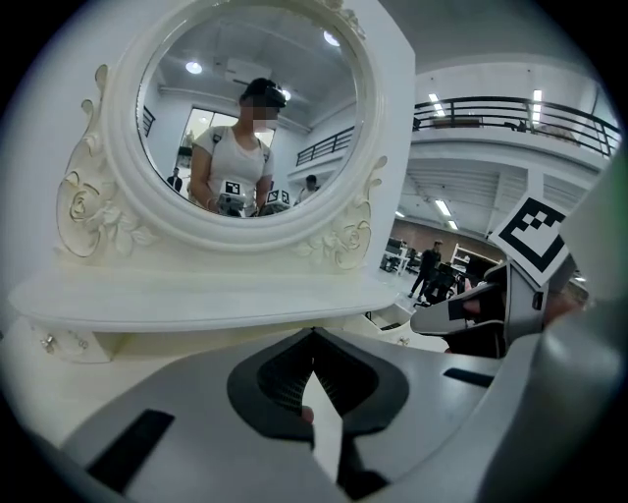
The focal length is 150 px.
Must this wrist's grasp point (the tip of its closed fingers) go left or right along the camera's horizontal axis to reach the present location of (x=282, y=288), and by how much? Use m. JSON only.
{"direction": "left", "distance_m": 0.061}

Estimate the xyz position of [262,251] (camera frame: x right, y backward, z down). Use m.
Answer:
(-0.087, -0.249, -0.005)

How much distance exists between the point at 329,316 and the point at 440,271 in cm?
352.1

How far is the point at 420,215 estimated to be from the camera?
152.76 inches

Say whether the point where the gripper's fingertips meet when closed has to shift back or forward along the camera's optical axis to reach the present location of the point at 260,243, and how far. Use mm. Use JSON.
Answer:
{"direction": "forward", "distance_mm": 128}

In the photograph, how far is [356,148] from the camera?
29.3 centimetres

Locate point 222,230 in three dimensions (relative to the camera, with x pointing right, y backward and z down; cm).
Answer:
(-13.4, -20.0, -3.5)

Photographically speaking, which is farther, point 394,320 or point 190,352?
point 394,320

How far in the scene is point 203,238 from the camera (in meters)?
0.190

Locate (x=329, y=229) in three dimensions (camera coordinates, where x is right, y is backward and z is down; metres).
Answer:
(0.036, -0.317, -0.053)

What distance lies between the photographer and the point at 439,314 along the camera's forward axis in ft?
0.374

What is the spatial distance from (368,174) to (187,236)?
37.0 centimetres

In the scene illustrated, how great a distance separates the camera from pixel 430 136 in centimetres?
154.3

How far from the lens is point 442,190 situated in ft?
8.997

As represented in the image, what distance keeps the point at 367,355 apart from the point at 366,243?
35.4 cm

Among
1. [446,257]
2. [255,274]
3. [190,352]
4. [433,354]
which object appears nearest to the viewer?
[433,354]

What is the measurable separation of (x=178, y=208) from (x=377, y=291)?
41.4 centimetres

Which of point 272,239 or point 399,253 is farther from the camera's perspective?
point 399,253

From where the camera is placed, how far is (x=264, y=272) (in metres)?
0.270

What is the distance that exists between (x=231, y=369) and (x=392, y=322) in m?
0.382

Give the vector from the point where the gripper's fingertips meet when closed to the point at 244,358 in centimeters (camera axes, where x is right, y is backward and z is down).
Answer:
(-4.0, 5.2, -0.4)

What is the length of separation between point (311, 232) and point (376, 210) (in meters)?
0.234

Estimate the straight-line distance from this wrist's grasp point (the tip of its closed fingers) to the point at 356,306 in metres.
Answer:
0.159

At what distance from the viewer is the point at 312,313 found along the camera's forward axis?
203 millimetres

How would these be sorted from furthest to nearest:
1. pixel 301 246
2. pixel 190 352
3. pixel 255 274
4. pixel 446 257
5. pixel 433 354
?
pixel 446 257 > pixel 301 246 > pixel 255 274 > pixel 190 352 > pixel 433 354

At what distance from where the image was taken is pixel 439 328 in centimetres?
10.9

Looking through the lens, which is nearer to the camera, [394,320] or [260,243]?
[260,243]
